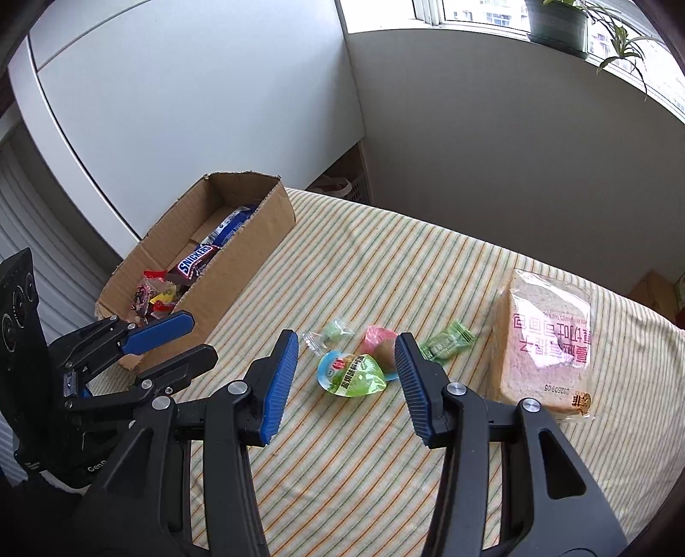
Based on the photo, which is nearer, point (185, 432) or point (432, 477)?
point (185, 432)

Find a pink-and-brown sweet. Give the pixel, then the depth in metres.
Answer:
(380, 342), 0.193 metres

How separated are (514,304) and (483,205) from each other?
0.583 m

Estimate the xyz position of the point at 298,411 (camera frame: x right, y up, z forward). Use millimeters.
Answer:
(-36, -110, 185)

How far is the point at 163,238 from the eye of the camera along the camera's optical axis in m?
0.306

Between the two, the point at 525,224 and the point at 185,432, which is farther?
the point at 525,224

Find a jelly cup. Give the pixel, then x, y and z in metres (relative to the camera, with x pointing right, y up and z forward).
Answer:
[352, 375], at (0.006, -0.074, 0.177)

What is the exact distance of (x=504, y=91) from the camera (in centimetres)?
37.9

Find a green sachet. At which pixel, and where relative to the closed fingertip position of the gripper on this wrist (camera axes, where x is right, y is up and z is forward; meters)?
[445,342], offset (0.078, -0.019, 0.060)

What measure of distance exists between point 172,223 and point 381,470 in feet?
1.243

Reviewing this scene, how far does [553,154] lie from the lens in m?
0.406

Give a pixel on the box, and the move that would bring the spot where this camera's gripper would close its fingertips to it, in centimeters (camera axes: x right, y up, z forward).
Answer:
[240, 256], offset (-10.3, 5.0, 11.7)

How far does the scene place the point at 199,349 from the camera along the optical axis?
133 millimetres

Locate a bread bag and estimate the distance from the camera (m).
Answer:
(546, 342), 0.137 m

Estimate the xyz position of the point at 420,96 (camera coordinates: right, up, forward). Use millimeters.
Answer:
(182, 415, 509)

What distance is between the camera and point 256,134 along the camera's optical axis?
16.69 inches

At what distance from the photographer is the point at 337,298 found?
0.240 meters

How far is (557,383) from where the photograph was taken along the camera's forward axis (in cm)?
11.9

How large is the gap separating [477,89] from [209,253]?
0.591 meters

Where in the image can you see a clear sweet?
(329, 334)

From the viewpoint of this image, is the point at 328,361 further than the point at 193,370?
Yes

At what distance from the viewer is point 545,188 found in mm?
478

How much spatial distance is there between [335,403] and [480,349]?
4.77 inches
